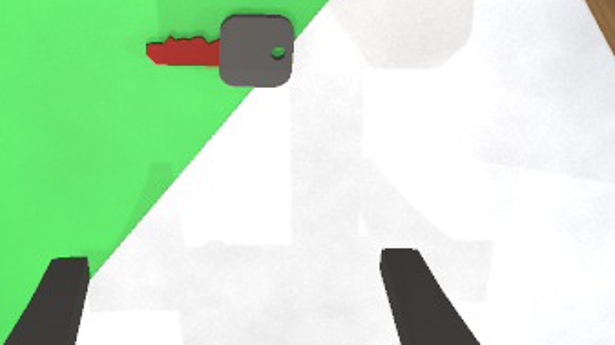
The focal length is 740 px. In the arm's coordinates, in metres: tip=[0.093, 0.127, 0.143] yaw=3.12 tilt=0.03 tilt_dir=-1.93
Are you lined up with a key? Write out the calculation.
Key: pixel (236, 50)
Going straight down, the gripper lands at: (224, 32)
Offset right in the picture ≈ 0.003 m
Offset up in the picture ≈ -0.005 m
Picture right, in the arm's axes = (cos(yaw), sin(yaw)) = (cos(3.12), sin(3.12)) = (-1.000, 0.022)
Picture up, in the arm's axes = (-sin(yaw), cos(yaw)) = (-0.022, -1.000)
Move = offset right × picture right + offset up × picture up = 0.003 × (-1.000, 0.022) + (-0.005) × (-0.022, -1.000) = (-0.003, 0.005) m
New position = tip + move = (0.093, 0.127) + (-0.003, 0.005) = (0.090, 0.132) m
Length of the move = √((-0.003)² + 0.005²) = 0.006 m
Lined up (within 0.02 m)? 0.006 < 0.02, so yes
